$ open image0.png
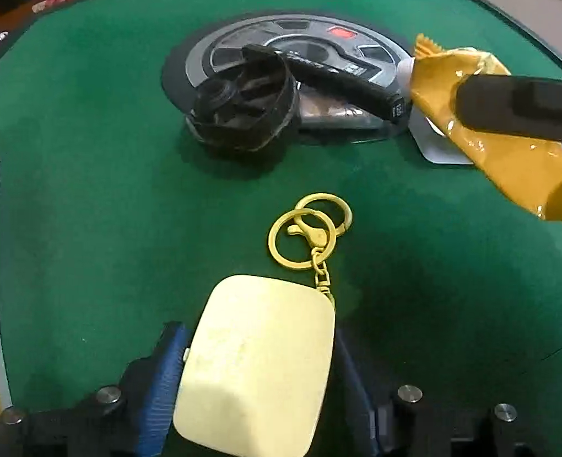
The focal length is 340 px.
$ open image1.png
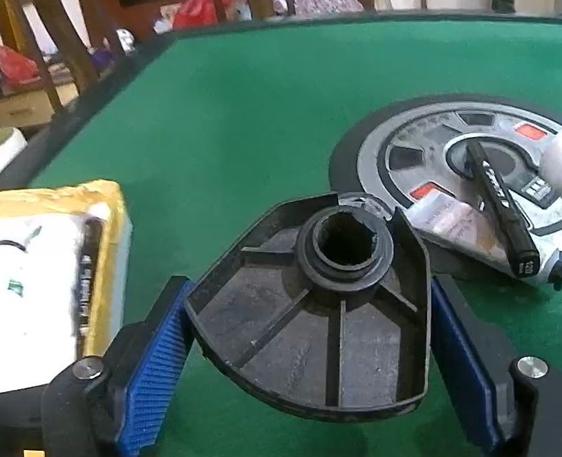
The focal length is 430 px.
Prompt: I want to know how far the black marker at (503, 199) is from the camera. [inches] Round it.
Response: Maybe 9 inches.

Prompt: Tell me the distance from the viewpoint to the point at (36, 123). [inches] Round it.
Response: The depth is 86 inches.

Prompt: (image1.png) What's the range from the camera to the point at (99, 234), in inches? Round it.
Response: Around 10 inches.

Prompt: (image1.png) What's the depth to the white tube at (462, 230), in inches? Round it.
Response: I'd say 9 inches.

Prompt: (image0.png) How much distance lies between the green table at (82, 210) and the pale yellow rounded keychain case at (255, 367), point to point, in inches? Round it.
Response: Close to 6 inches.

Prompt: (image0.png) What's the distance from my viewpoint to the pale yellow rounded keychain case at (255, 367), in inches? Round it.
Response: Looks like 4 inches.

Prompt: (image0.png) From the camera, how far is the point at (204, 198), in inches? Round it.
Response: The depth is 7 inches.

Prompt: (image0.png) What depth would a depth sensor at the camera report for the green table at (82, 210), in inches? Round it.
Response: 7 inches from the camera.

